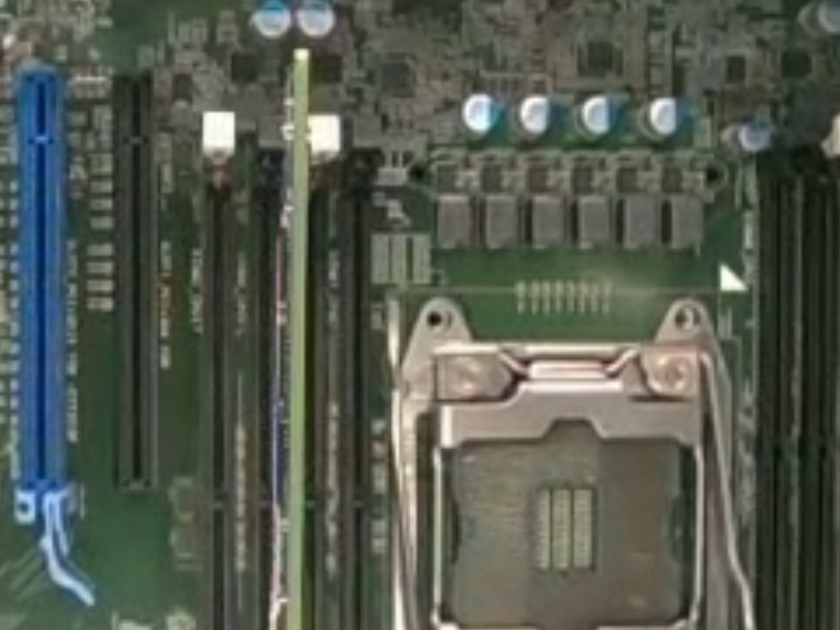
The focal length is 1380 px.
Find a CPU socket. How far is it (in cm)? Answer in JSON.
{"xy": [565, 470], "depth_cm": 30.6}
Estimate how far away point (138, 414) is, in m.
0.30
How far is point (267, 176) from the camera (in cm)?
30.1
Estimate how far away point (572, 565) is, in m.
0.31
